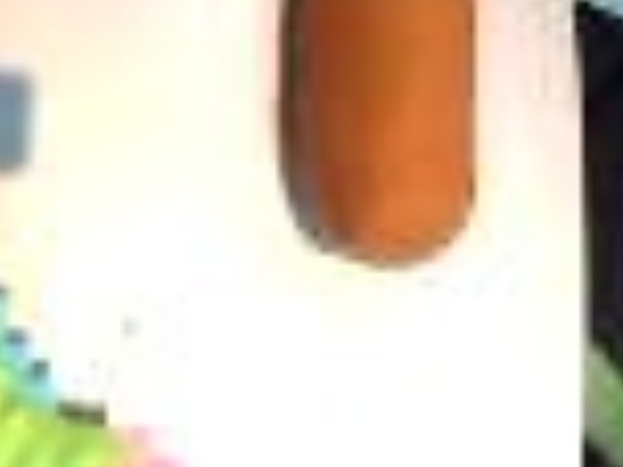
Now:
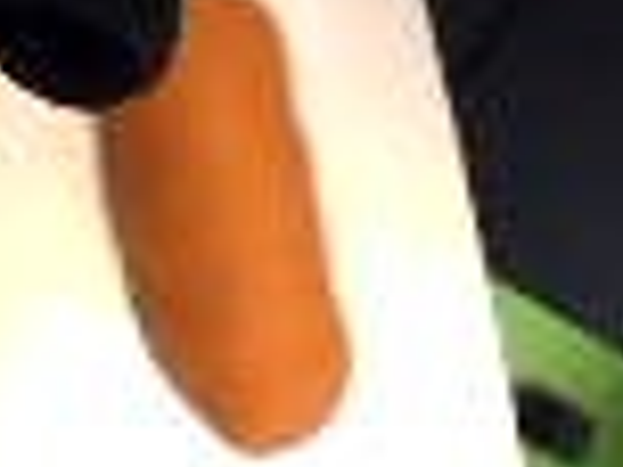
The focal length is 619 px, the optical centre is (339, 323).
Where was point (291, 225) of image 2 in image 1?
[445, 54]
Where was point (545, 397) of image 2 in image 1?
[586, 444]
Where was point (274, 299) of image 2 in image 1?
[418, 106]
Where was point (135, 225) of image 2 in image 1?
[304, 28]
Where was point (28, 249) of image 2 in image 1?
[200, 27]
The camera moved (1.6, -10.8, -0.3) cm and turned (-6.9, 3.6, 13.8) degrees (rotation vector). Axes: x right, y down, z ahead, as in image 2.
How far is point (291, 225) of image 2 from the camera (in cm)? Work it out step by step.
Match in image 1: (445, 54)
Lens distortion: too large to triangulate
Depth ≈ 22.9 cm
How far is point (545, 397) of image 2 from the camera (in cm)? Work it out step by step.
Match in image 1: (586, 444)
Lens distortion: too large to triangulate
Depth ≈ 78.4 cm
